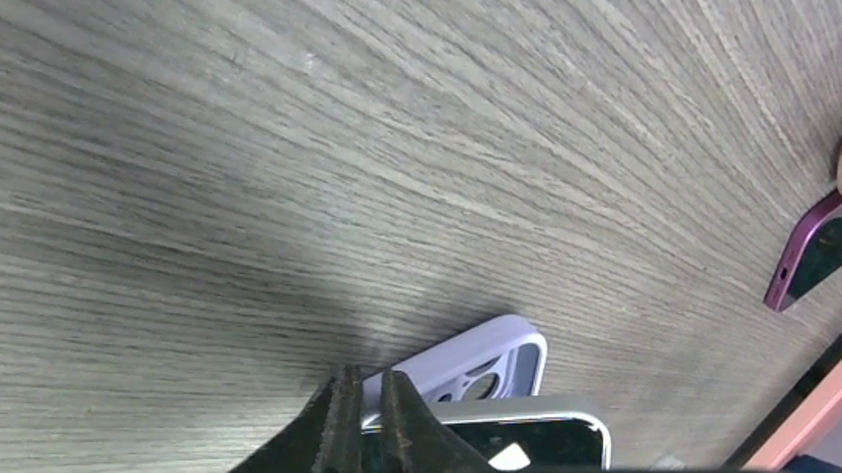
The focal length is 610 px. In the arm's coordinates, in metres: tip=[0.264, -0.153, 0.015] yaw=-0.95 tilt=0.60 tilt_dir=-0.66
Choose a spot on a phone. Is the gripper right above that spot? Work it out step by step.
Phone: pixel (833, 231)
Where the gripper would land: (353, 363)
Gap right in the picture ≈ 0.268 m
Gap up in the picture ≈ -0.053 m, ignoring height (the point only appears above the landing spot because of the viewpoint)
Picture right, in the arm's axes = (cos(yaw), sin(yaw)) = (cos(-0.95), sin(-0.95)) = (0.582, -0.813)
Picture up, in the arm's axes = (-sin(yaw), cos(yaw)) = (0.813, 0.582)
Move = gap right × picture right + gap up × picture up = 0.268 × (0.582, -0.813) + (-0.053) × (0.813, 0.582) = (0.113, -0.249) m
New position = tip + move = (0.264, -0.153) + (0.113, -0.249) = (0.377, -0.402) m
Length of the move = √(0.113² + (-0.249)²) = 0.273 m
Lined up (within 0.02 m)? 0.273 ≥ 0.02, so no
